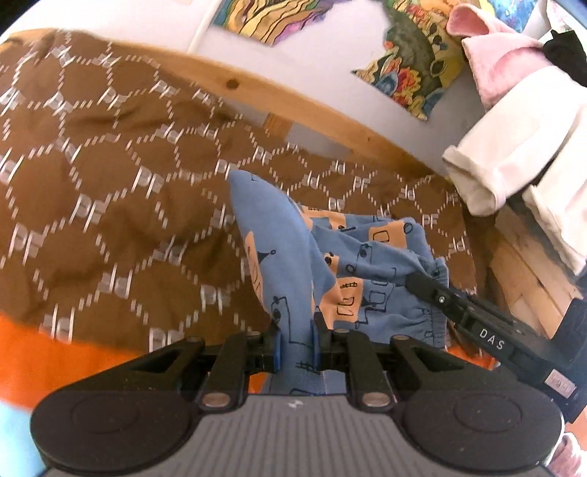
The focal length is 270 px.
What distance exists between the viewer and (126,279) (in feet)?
0.706

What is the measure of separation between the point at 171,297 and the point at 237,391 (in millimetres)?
196

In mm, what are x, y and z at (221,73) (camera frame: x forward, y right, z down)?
(350, -120, -286)

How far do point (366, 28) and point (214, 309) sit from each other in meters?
0.551

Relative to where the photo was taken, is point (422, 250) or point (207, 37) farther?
point (207, 37)

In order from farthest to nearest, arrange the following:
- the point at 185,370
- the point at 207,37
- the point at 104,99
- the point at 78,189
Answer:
the point at 207,37
the point at 104,99
the point at 78,189
the point at 185,370

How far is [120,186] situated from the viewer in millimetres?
212

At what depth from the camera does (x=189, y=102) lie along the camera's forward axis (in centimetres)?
30.5

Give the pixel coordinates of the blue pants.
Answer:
[330, 257]

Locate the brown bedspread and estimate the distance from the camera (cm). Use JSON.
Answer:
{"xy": [91, 183], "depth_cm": 19.0}

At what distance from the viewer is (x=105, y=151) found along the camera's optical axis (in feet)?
0.677

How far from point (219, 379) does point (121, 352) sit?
6.75 inches

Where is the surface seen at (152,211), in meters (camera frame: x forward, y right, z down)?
(0.234, -0.140, -0.042)

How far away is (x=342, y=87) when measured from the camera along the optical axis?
46.7cm

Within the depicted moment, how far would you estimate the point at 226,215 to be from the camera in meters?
0.296

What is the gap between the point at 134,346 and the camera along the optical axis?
0.189 metres

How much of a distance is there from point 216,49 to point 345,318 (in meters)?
0.473

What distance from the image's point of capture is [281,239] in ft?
0.496
